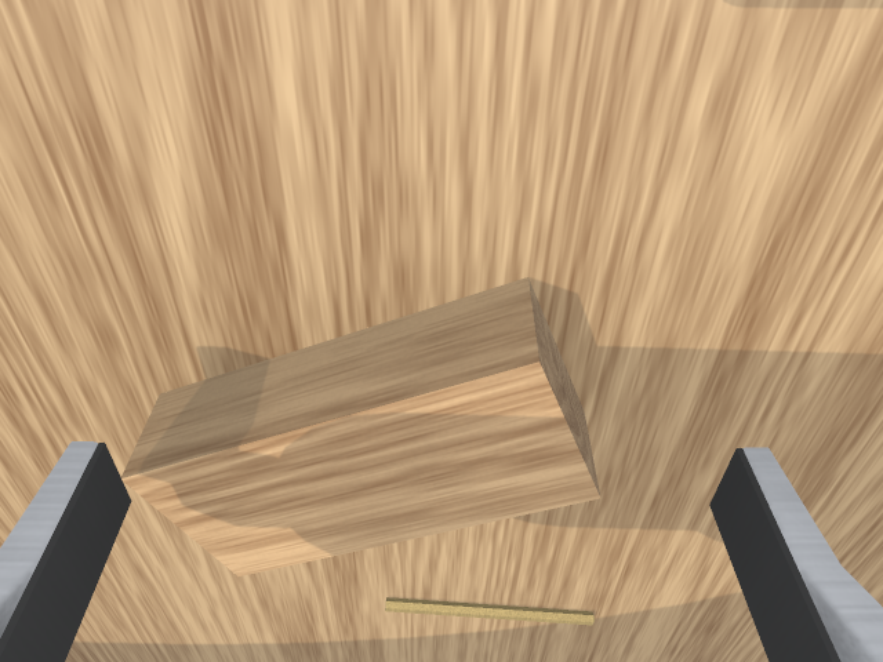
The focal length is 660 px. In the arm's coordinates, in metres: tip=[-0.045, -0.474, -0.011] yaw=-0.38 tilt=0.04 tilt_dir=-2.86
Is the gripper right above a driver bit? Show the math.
Driver bit: pixel (489, 611)
Spot straight below the gripper: (425, 451)
Gap right in the image ≈ 0.018 m
Gap up in the image ≈ -0.093 m
Image right, in the arm's axes = (cos(yaw), sin(yaw)) = (cos(-0.38), sin(-0.38)) = (0.929, -0.371)
Image up, in the arm's axes = (-sin(yaw), cos(yaw)) = (0.371, 0.929)
Move = gap right × image right + gap up × image up = 0.018 × (0.929, -0.371) + (-0.093) × (0.371, 0.929) = (-0.018, -0.093) m
Goal = tip + move = (-0.045, -0.474) + (-0.018, -0.093) = (-0.063, -0.567) m
Distance to move = √((-0.018)² + (-0.093)²) = 0.095 m
Lined up (within 0.02 m)? 0.095 ≥ 0.02, so no
